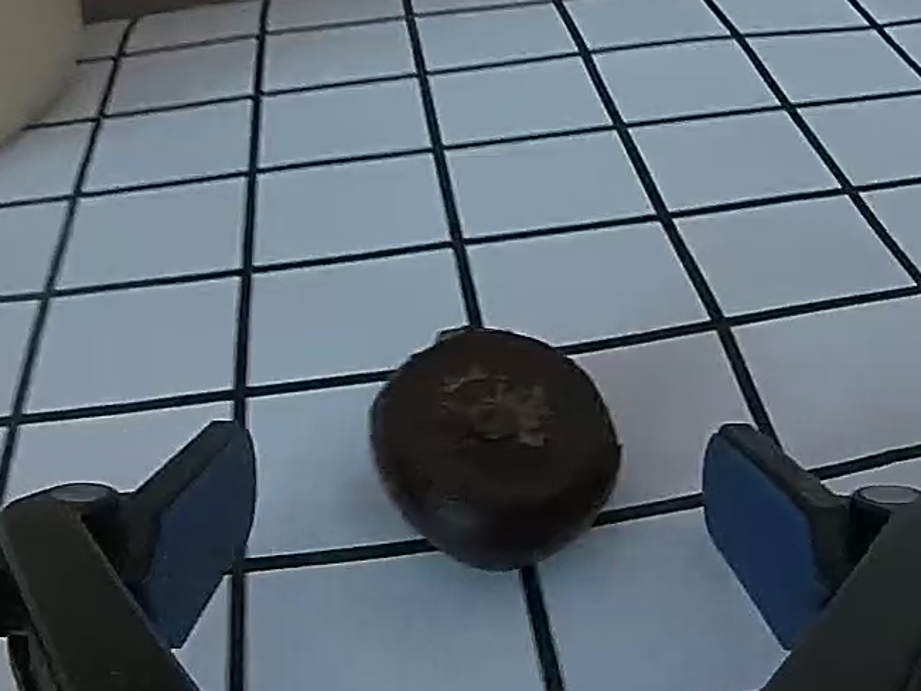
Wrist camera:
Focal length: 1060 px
Check whether the dark round fruit measures more than 86 millimeters from side to side. Answer in JSON.
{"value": false}
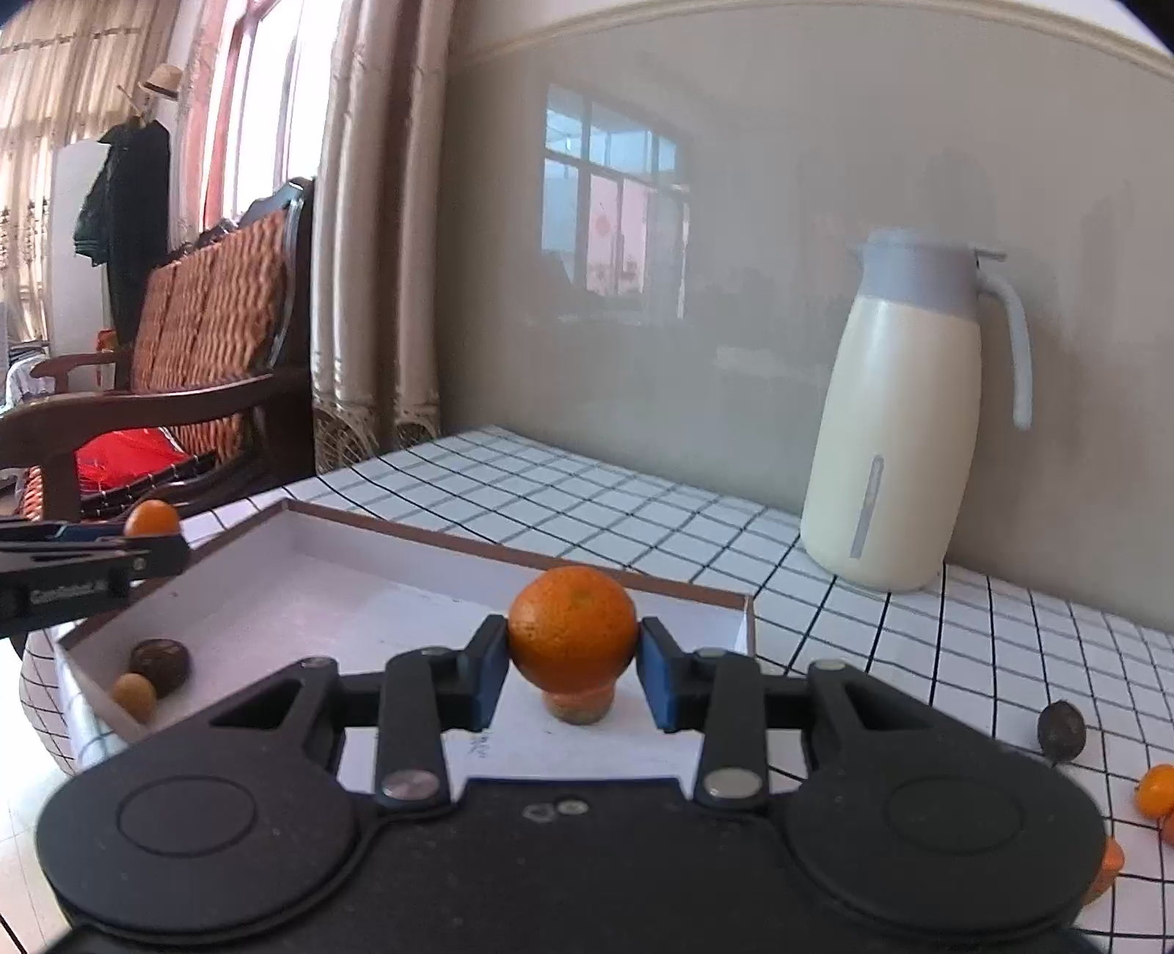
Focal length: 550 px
Check whether the small orange @ 572,624 measures more than 48 millimeters from side to side. Answer in JSON.
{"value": false}
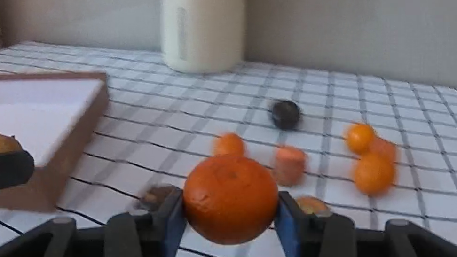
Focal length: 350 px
Check whether the big orange @ 230,196 measures more than 20 millimeters from side to side. Answer in JSON.
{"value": true}
